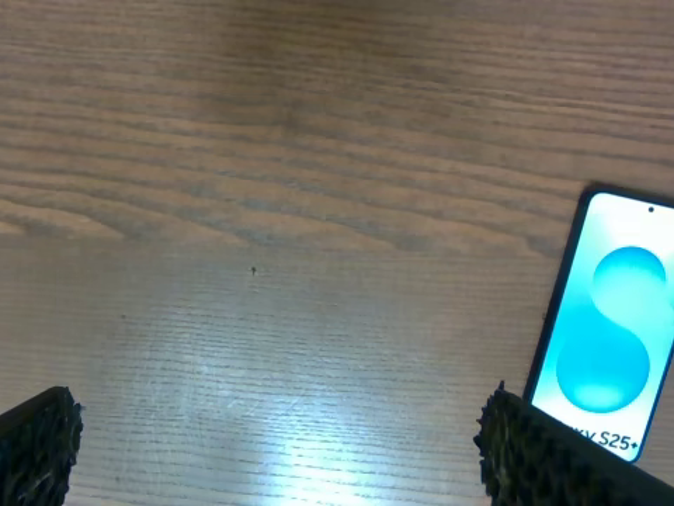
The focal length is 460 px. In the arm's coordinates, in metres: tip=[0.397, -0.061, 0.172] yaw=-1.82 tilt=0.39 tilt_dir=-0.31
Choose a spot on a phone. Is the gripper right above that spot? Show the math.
Phone: pixel (641, 234)
Spot straight below the gripper: (274, 290)
Offset right in the picture ≈ 0.214 m
Offset up in the picture ≈ 0.037 m
Picture right, in the arm's axes = (cos(yaw), sin(yaw)) = (cos(-1.82), sin(-1.82)) = (-0.247, -0.969)
Picture up, in the arm's axes = (-sin(yaw), cos(yaw)) = (0.969, -0.247)
Move = offset right · picture right + offset up · picture up = 0.214 · (-0.247, -0.969) + 0.037 · (0.969, -0.247) = (-0.017, -0.217) m
Goal = tip + move = (0.397, -0.061) + (-0.017, -0.217) = (0.380, -0.278) m
Length of the move = √((-0.017)² + (-0.217)²) = 0.218 m
Lined up (within 0.02 m)? 0.218 ≥ 0.02, so no
